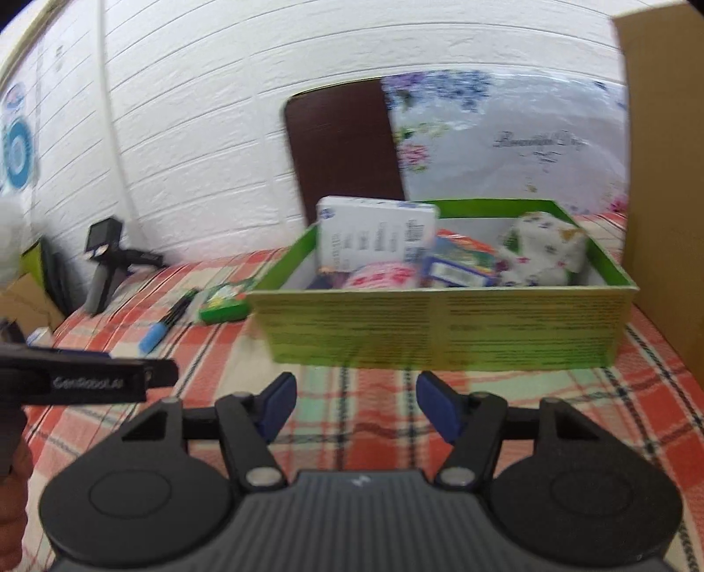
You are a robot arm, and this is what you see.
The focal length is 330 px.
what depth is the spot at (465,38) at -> 37 centimetres, roughly.
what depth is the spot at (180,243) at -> 57 centimetres, roughly.
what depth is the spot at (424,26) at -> 36 centimetres, roughly.
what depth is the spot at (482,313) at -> 19 centimetres, roughly.
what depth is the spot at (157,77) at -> 40 centimetres, roughly.
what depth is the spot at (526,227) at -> 26 centimetres, roughly.
